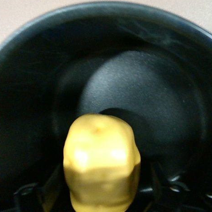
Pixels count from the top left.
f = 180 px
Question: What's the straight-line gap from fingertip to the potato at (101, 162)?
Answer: about 4 cm

